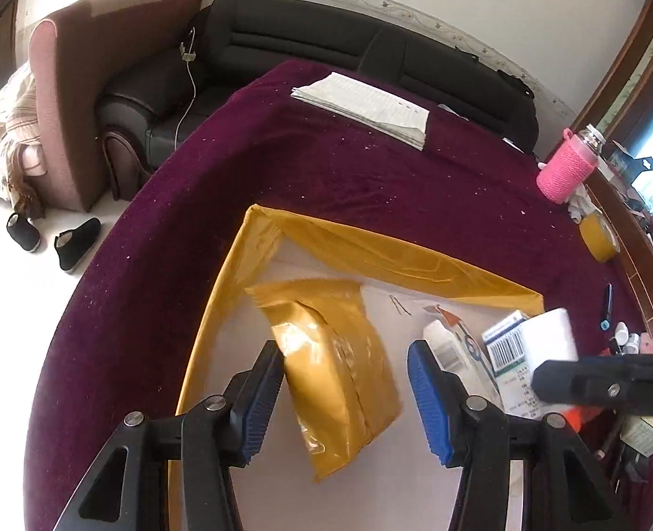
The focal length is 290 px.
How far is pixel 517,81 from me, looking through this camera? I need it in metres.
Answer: 1.06 metres
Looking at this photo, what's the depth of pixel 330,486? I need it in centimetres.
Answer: 11 centimetres
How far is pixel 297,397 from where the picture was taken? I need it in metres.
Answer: 0.10 metres
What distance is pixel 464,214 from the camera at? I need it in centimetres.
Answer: 28 centimetres
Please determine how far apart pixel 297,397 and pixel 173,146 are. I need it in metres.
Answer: 0.98 metres
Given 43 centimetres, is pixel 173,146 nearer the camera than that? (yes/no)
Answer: no
